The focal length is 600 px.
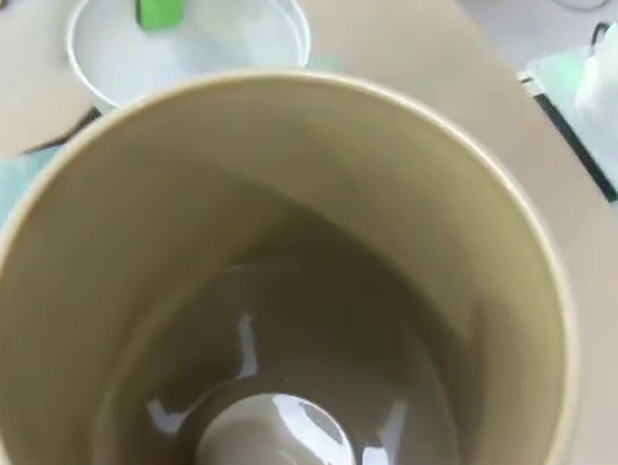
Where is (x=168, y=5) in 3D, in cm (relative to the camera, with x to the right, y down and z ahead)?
(-7.3, -11.8, 29.1)

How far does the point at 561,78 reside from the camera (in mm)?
640

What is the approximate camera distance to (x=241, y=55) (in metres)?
0.31

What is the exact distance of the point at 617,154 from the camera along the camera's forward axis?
57.8 centimetres

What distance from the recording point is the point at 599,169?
585 millimetres

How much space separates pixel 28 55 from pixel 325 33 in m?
1.83

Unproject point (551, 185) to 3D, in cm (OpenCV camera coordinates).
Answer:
(17.9, -3.6, 41.7)

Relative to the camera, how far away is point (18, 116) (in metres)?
0.51

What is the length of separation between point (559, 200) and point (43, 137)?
0.43 meters

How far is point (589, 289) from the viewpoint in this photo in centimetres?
37.3

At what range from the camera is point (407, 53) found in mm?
498

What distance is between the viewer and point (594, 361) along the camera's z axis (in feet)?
1.14

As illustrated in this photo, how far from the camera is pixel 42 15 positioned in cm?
207.6

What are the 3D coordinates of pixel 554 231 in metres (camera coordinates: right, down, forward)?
(0.173, -0.002, 0.398)

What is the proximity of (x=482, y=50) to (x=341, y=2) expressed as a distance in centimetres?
14.2
